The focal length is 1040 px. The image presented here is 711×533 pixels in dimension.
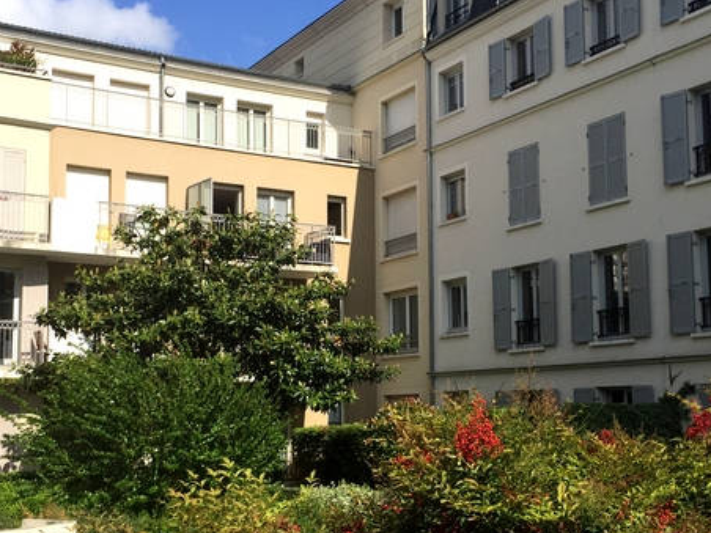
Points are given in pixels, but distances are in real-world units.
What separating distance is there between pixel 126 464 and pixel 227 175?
15.2 m

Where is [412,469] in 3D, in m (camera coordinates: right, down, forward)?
(0.28, 1.01, 5.10)

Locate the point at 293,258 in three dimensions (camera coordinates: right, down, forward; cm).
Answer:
(-133, -17, 2224)

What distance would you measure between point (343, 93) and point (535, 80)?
870 cm

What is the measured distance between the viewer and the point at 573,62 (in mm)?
25054

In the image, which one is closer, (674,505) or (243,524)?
(243,524)

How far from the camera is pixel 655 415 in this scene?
1968 cm

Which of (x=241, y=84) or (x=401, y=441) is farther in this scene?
(x=241, y=84)

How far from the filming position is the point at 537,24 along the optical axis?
2637 centimetres

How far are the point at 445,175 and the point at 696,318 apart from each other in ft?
33.1

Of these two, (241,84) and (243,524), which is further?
(241,84)

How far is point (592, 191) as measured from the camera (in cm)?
2418

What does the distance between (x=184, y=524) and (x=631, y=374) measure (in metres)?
18.6

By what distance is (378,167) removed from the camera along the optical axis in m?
32.2

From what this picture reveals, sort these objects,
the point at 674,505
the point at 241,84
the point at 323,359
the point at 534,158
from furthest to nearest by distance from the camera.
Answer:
the point at 241,84 > the point at 534,158 > the point at 323,359 > the point at 674,505

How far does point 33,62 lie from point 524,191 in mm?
12815

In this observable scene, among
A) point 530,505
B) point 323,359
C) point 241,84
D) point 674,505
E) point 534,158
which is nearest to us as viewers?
point 530,505

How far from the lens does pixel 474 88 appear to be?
28578mm

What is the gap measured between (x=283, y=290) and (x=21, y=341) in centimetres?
714

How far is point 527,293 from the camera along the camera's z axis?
86.7 feet

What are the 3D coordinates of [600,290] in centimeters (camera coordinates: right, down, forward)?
(562, 55, 2382)

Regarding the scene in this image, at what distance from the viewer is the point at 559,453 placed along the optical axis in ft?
18.0

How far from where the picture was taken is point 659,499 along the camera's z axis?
5.44 m
